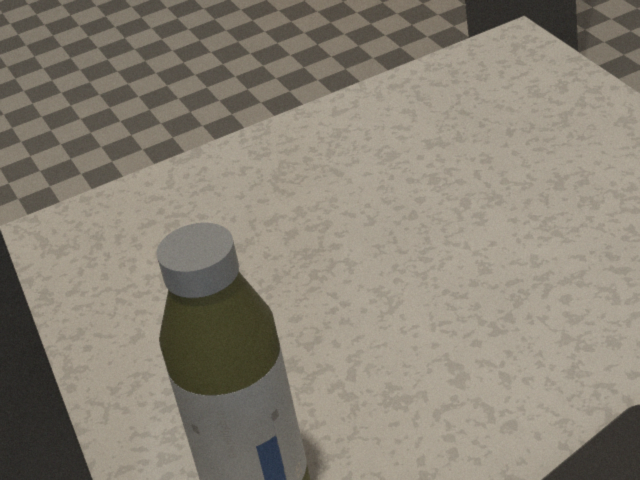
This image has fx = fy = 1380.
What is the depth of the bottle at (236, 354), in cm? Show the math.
True size: about 4.6 cm
Opposite edges: (167, 371), (279, 345)
Size in the image = sqrt((279 - 167)^2 + (371 - 345)^2) = 115 px
Depth = focal length * true size / size in the image = 1380 * 4.6 / 115 = 55.2 cm
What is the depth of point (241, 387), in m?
0.548
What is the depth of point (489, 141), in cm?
80.5
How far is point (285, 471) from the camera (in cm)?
58.5
